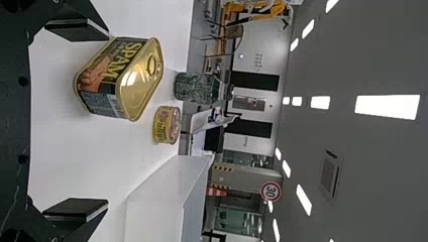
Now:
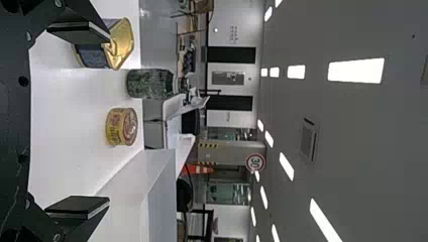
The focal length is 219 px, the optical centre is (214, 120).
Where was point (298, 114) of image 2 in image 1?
[320, 145]
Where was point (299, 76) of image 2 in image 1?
[323, 106]
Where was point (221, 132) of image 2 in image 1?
[237, 156]
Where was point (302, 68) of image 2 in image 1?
[327, 98]
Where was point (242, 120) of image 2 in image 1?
[259, 146]
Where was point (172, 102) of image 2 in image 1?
[199, 117]
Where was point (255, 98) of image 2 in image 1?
[275, 125]
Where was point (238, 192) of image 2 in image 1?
[248, 221]
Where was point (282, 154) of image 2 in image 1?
[299, 186]
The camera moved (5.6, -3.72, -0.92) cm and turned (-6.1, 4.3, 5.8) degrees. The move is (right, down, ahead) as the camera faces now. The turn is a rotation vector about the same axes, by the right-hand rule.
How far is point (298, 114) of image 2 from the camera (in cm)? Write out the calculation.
Match in image 1: (320, 145)
Lens distortion: small
Without the rotation = (320, 145) rotated by (6.1, -4.3, -5.8) degrees = (301, 112)
Shift in x = 301 - 298 = 3 px, too small to triangulate
Estimated depth: about 482.1 cm
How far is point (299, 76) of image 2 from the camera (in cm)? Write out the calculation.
Match in image 1: (323, 106)
Lens distortion: small
Without the rotation = (323, 106) rotated by (6.1, -4.3, -5.8) degrees = (302, 73)
Shift in x = 302 - 299 = 3 px, too small to triangulate
Estimated depth: about 482.6 cm
